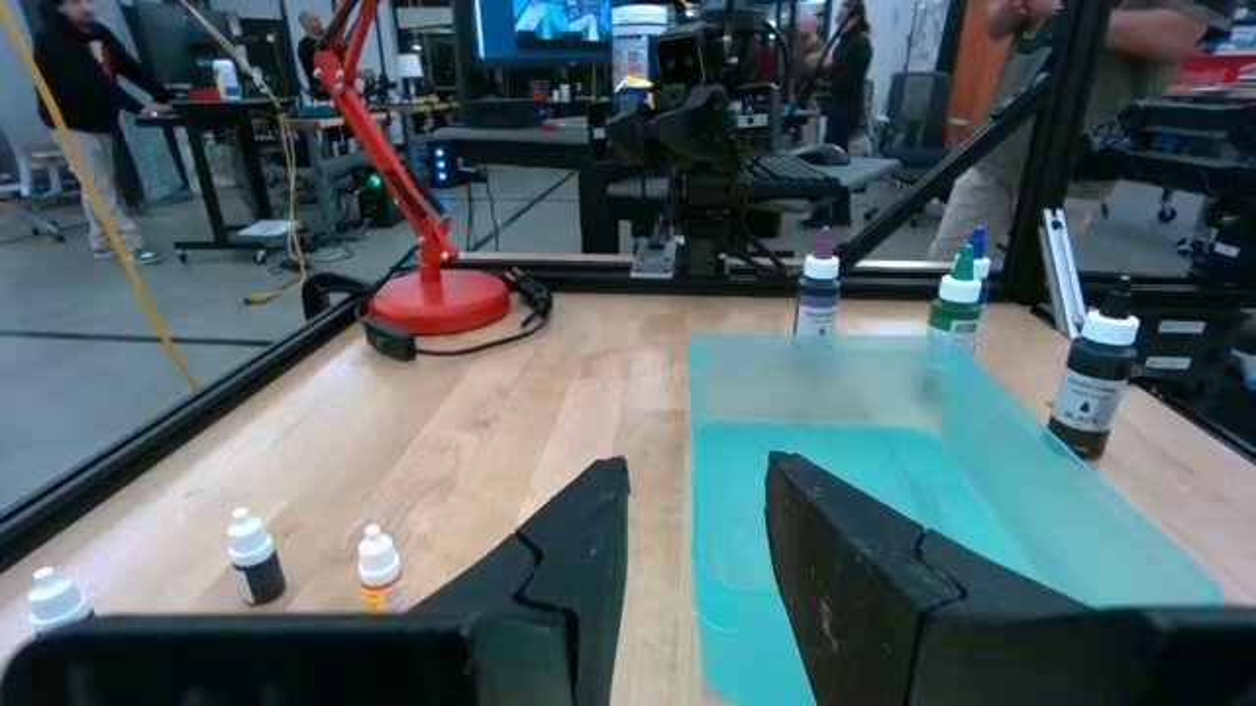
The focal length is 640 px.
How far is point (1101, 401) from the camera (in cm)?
40.0
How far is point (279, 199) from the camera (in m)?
4.318
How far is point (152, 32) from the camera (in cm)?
354.7
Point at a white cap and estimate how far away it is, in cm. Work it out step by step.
Pixel: (377, 552)
Endpoints: (379, 528), (379, 583)
Size in pixels = 583 − 528 = 55 px
True size ≈ 2.4 cm
Distance from the camera = focal length × true size / size in pixels = 640 × 2.4 / 55 = 27.9 cm
